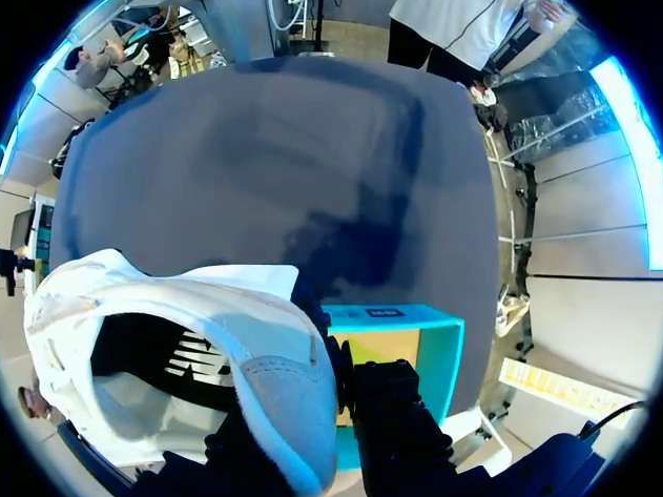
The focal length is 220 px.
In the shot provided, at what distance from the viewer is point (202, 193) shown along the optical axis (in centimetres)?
40.3

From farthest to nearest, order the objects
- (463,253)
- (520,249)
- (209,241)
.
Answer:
(520,249) > (463,253) > (209,241)

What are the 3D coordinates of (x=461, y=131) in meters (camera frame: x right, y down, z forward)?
(0.348, -0.315, 0.460)

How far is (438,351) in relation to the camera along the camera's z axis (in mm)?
332

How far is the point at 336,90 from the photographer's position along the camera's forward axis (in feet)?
1.443

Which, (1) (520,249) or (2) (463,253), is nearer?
(2) (463,253)

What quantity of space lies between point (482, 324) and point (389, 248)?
316mm

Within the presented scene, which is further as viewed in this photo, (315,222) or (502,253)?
(502,253)

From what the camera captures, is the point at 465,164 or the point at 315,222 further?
the point at 465,164

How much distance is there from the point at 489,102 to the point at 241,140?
7.130 ft

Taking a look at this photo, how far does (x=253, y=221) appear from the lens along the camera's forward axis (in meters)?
0.407

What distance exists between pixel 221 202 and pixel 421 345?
19.74 inches

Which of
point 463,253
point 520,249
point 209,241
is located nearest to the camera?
point 209,241

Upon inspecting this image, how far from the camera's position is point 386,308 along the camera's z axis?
378 mm

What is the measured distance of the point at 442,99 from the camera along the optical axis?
46.5 centimetres

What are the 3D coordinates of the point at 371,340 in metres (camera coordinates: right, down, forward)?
(0.079, 0.180, 0.404)

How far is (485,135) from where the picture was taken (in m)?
1.333

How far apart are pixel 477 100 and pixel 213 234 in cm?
225.2

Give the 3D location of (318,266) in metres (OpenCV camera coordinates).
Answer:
(-0.023, 0.033, 0.410)

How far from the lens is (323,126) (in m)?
0.430

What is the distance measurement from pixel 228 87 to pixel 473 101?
198.8 cm

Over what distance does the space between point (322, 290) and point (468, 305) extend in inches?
13.15

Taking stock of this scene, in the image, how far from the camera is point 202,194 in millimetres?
403
